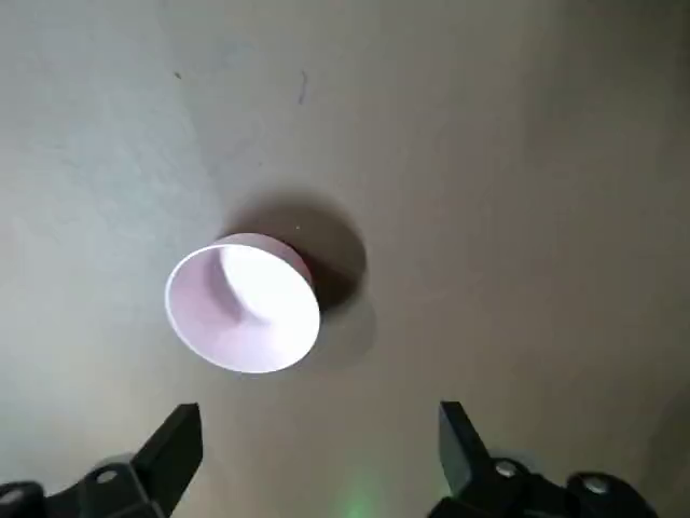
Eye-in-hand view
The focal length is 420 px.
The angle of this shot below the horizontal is 61 degrees.
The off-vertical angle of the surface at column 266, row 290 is 88 degrees.
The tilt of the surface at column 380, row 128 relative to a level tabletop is 0 degrees.
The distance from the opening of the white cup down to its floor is 45mm.
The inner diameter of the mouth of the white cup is 108mm.
